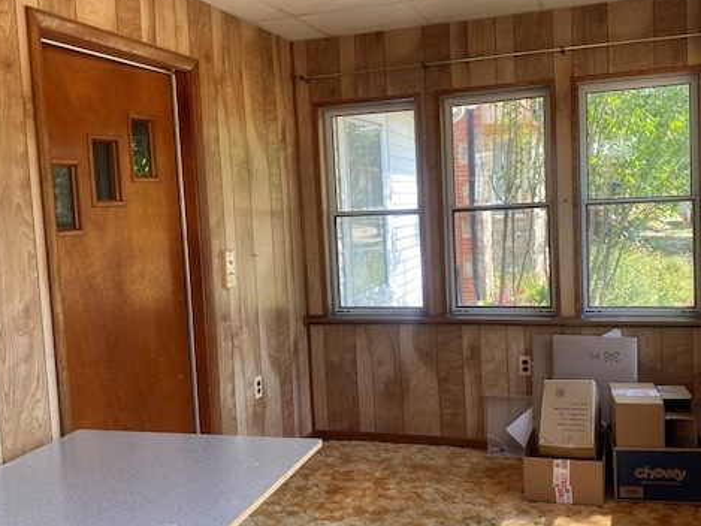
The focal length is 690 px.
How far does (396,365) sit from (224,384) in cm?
114

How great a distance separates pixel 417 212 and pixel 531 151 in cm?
74

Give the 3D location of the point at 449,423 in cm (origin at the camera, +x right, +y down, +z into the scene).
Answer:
(59, 96, 412)

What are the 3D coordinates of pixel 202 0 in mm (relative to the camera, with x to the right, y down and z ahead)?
(-708, -1262, 3379)

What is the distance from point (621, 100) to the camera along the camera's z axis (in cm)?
367

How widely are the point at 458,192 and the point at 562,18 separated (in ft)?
3.61

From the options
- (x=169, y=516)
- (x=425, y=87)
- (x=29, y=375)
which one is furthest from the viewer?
(x=425, y=87)

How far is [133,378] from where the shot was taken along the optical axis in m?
3.00

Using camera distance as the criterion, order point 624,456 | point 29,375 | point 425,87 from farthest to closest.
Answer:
point 425,87
point 624,456
point 29,375

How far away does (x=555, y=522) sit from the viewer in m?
3.03

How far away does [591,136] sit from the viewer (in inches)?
147

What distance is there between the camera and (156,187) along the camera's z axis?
10.4ft

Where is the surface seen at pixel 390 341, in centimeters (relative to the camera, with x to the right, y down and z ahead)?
(25, 48, 419)

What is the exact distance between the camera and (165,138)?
10.7ft

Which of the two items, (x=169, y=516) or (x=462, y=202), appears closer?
(x=169, y=516)

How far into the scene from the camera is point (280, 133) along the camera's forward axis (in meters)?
4.11

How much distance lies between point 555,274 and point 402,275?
920mm

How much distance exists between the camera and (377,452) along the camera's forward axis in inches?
161

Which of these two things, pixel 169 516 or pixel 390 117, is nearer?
pixel 169 516

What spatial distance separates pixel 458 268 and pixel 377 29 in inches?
58.0

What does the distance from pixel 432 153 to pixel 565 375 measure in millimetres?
1463

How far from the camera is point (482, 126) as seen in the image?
396cm

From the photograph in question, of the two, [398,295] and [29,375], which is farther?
[398,295]
